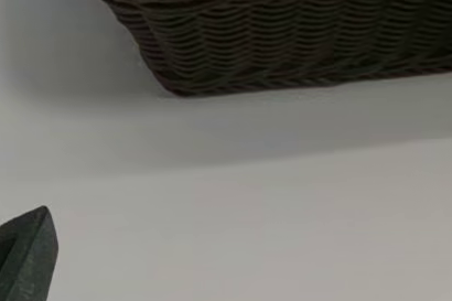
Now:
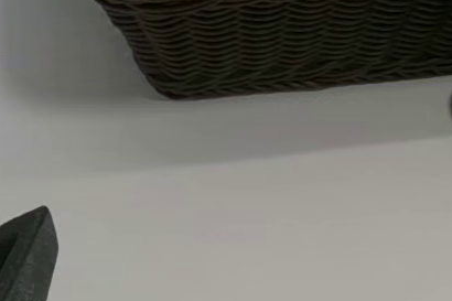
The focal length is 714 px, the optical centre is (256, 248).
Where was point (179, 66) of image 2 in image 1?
[188, 64]
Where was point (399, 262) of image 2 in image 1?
[415, 270]
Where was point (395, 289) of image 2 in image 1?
[410, 298]
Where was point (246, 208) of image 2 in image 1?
[256, 212]
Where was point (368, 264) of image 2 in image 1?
[383, 271]
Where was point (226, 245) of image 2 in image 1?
[236, 251]
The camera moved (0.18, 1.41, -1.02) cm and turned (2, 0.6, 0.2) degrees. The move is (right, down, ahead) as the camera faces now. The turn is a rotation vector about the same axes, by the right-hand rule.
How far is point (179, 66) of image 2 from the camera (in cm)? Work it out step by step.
Same point in image 1: (188, 64)
Lens distortion: small
Without the rotation = (188, 64) rotated by (-2, -0.6, -0.2) degrees = (180, 90)
Disparity in y = 90 − 66 = 24 px
Pixels from centre = 90 − 248 = -158 px
Depth = (focal length × move down − pixels from centre × move ahead) ÷ disparity = (714 × 1.41 − (-158) × (-1.02)) ÷ 24 = (1006.74 − 161.16) ÷ 24 = 845.58 ÷ 24 = 35.2 cm
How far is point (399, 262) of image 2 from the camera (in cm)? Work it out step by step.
Same point in image 1: (415, 270)
Lens distortion: small
Without the rotation = (415, 270) rotated by (-2, -0.6, -0.2) degrees = (408, 294)
Disparity in y = 294 − 262 = 32 px
Pixels from centre = 294 − 248 = 46 px
Depth = (focal length × move down − pixels from centre × move ahead) ÷ disparity = (714 × 1.41 − 46 × (-1.02)) ÷ 32 = (1006.74 − (-46.92)) ÷ 32 = 1053.66 ÷ 32 = 32.9 cm
